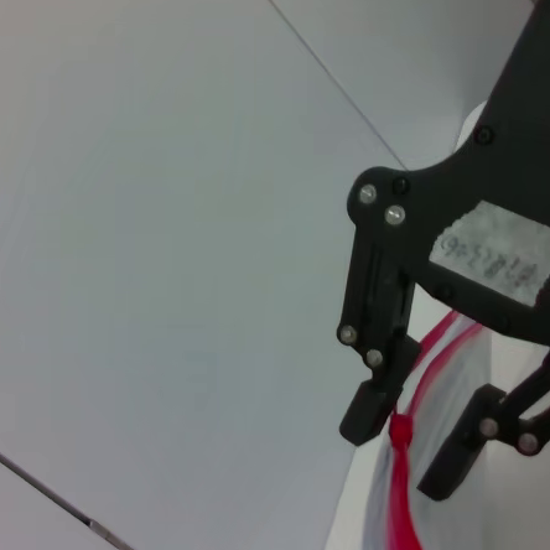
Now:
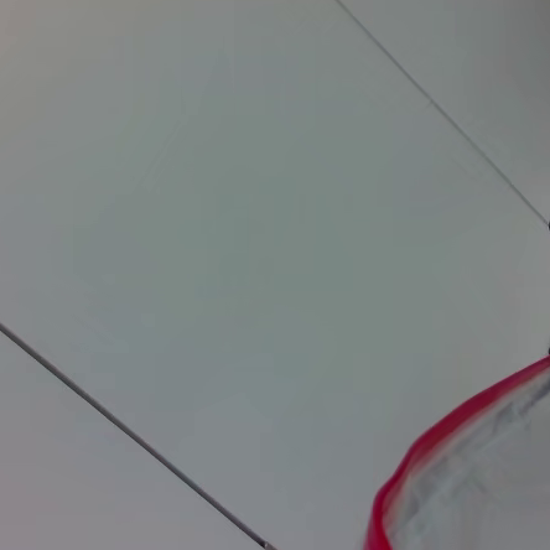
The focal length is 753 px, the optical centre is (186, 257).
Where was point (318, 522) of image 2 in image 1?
[151, 489]
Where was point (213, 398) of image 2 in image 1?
[29, 353]
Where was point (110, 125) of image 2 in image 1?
out of view
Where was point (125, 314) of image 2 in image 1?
out of view
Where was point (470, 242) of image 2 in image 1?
[326, 181]
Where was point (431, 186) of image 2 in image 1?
[288, 119]
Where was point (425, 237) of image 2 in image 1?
[280, 174]
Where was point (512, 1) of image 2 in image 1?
out of view
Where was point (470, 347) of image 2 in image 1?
[321, 292]
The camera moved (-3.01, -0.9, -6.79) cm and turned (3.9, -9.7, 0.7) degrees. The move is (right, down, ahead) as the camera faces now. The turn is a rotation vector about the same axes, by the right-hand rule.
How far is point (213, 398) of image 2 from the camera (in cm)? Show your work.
Match in image 1: (29, 353)
Lens distortion: small
Corrected for the turn = (29, 353) rotated by (-3.9, 9.7, -0.7) degrees = (159, 404)
Disparity in x = 159 − 213 = -54 px
Pixels from centre = 159 − 186 = -27 px
Depth = (focal length × move right − pixels from centre × move ahead) ÷ disparity = (753 × (-3.01) − (-27) × (-6.79)) ÷ (-54) = (-2266.53 − 183.33) ÷ (-54) = -2449.86 ÷ (-54) = 45.4 cm
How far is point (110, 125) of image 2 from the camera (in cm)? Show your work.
Match in image 1: out of view, so can't triangulate
Estimated depth ≈ 47.2 cm
